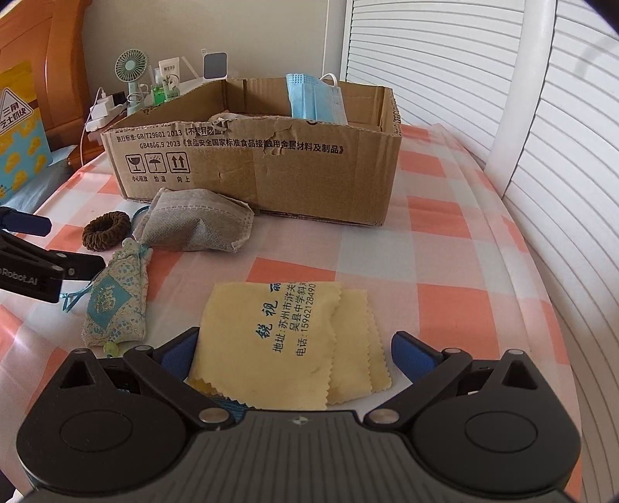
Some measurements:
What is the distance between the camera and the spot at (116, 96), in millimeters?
656
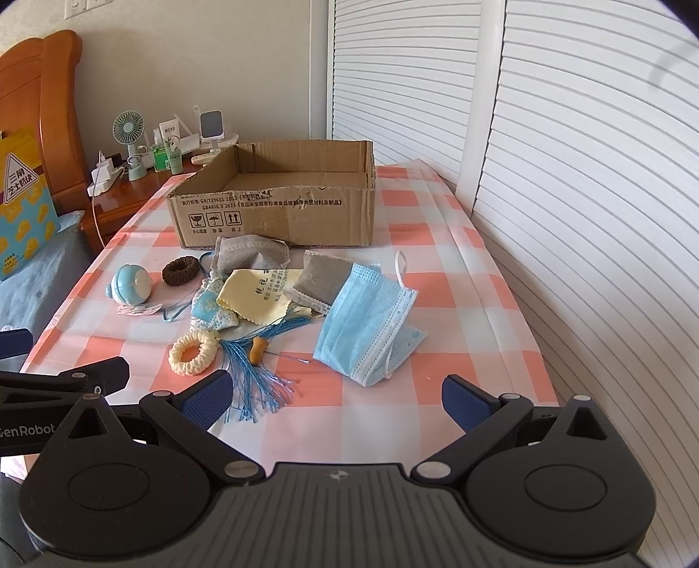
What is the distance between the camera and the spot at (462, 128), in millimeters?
517
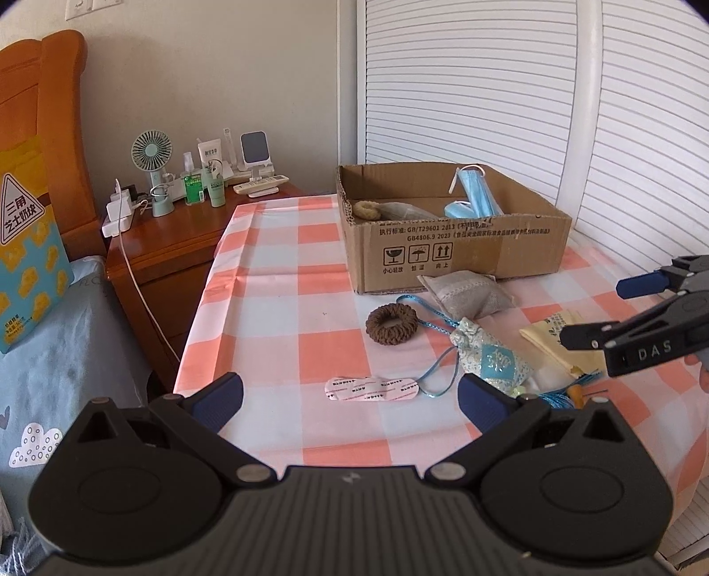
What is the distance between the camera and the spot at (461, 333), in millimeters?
260
